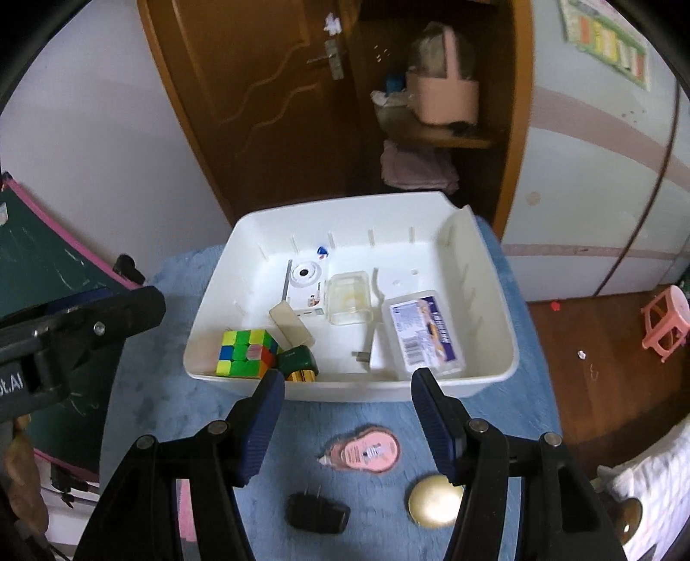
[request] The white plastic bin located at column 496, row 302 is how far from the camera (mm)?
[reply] 222
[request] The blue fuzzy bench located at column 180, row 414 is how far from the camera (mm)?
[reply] 282
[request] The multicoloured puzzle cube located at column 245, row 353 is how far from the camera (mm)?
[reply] 259
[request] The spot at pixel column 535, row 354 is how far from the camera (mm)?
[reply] 255
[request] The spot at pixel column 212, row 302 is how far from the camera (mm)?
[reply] 283
